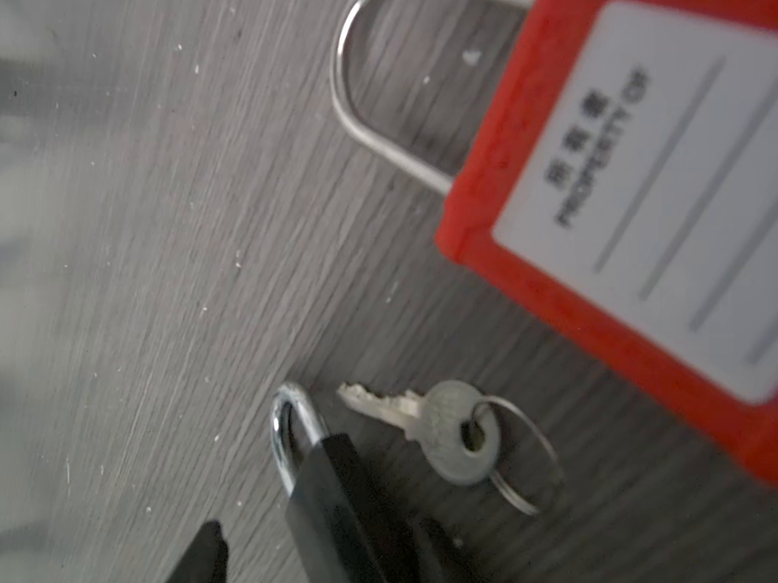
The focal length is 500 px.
How far sideways must you move the gripper to be aligned with the red padlock? A rough figure will do. Use a full sentence.

The left/right gap between the gripper fingers and the red padlock measures 4 cm right.

In the gripper's camera frame: up or down to point at the key seen at (460, 437)? Use a full sentence.

As shown by the wrist cam, the gripper reaches the key seen at (460, 437) in aim by moving up.

Which way is the key seen at (460, 437), left or right of the gripper jaws? Use a full sentence.

Relative to the end effector, the key seen at (460, 437) falls on the right.

In the gripper's own coordinates, how far up or down is the red padlock from its approach axis? A rough figure will do. Use a full sentence.

In the wrist view, the vertical jog that puts the tool tip in line with the red padlock is 7 cm up.

